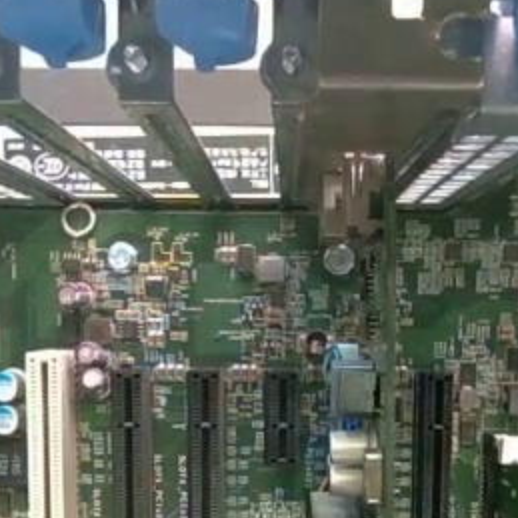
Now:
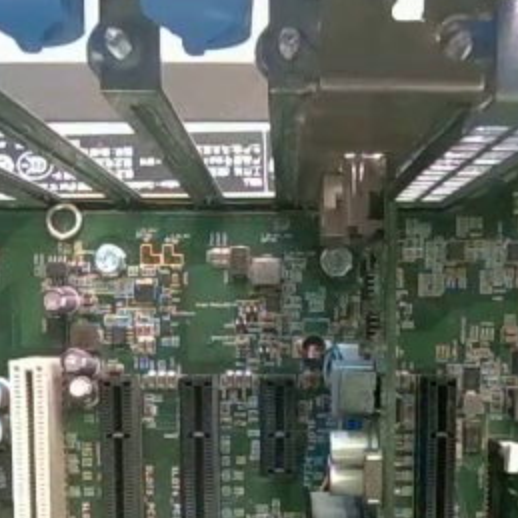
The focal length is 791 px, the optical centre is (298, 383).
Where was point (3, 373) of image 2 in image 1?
[19, 364]
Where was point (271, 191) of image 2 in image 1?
[276, 192]
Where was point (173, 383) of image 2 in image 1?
[181, 375]
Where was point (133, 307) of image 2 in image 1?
[143, 302]
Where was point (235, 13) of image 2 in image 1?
[241, 32]
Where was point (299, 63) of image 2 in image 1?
[300, 77]
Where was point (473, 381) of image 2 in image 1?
[469, 376]
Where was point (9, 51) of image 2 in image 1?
[35, 64]
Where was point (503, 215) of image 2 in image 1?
[499, 216]
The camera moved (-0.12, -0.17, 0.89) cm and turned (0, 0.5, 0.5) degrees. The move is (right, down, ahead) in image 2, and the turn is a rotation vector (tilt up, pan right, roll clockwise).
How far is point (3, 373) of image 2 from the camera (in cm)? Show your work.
In image 1: (19, 364)
Lens distortion: small
Corrected for the turn = (19, 364) rotated by (0, -0.5, -0.5) degrees = (11, 366)
Parallax in x = 11 − 3 = 8 px, too small to triangulate
Depth by eye ≈ 20.3 cm
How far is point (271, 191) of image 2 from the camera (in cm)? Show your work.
In image 1: (276, 192)
Lens distortion: small
Corrected for the turn = (276, 192) rotated by (0, -0.5, -0.5) degrees = (267, 192)
Parallax in x = 267 − 271 = -4 px, too small to triangulate
Depth by eye ≈ 19.2 cm
